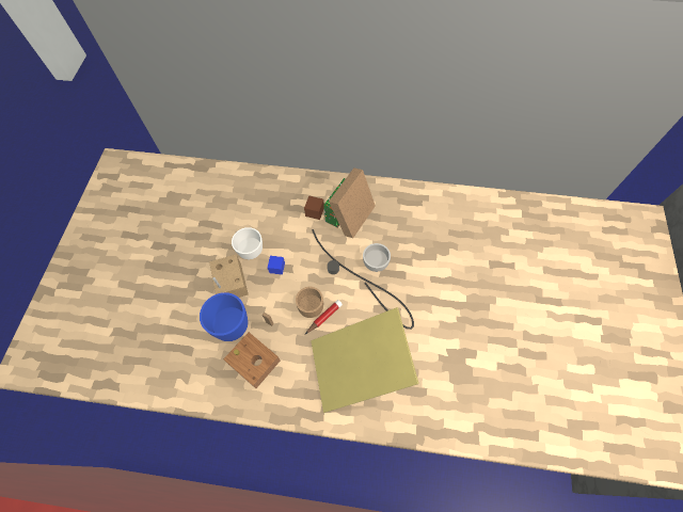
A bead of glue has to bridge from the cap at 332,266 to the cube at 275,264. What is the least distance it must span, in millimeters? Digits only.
105

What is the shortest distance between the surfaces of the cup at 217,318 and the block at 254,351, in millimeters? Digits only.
13

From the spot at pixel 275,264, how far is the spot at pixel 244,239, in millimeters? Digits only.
125

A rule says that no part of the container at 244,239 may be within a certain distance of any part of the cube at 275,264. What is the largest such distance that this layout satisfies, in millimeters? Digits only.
33

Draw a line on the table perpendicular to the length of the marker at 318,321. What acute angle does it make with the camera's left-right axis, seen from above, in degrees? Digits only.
48

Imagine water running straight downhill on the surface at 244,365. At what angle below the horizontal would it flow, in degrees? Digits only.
1

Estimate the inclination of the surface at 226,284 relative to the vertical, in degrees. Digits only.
89

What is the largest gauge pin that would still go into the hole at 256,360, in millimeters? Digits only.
23

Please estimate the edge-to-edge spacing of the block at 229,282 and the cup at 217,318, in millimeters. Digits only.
10

